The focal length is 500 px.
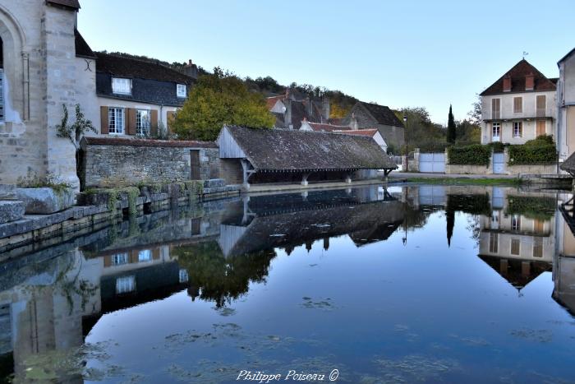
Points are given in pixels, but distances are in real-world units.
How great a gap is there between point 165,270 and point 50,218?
3.82 metres

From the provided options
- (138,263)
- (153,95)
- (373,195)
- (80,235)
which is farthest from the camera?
(153,95)

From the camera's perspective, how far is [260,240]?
10.3 meters

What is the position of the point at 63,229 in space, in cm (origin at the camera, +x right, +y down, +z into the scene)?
(-488, 81, 1089)

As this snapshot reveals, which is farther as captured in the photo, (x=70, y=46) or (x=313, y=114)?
(x=313, y=114)

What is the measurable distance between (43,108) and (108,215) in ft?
12.3

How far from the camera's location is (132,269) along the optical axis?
7.94m

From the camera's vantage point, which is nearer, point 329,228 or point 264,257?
point 264,257

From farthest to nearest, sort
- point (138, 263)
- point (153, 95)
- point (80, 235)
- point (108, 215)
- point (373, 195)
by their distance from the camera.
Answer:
point (153, 95) > point (373, 195) > point (108, 215) > point (80, 235) > point (138, 263)

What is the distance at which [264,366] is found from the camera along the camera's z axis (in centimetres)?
418

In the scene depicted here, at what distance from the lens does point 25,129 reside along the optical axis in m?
13.9

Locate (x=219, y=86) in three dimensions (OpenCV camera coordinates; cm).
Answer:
(-315, -488, 2319)

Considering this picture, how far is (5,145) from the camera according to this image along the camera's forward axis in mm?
13719

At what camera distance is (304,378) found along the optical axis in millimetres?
3959

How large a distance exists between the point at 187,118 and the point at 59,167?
31.2 ft

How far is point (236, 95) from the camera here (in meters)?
23.9

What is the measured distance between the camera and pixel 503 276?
7.22 meters

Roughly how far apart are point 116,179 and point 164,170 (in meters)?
2.44

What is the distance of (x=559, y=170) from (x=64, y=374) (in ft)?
98.6

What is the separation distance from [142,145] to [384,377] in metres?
16.2

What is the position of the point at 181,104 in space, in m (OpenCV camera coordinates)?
(-5.83, -4.81, 27.36)

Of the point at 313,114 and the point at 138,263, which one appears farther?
the point at 313,114

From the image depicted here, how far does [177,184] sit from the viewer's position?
17516mm
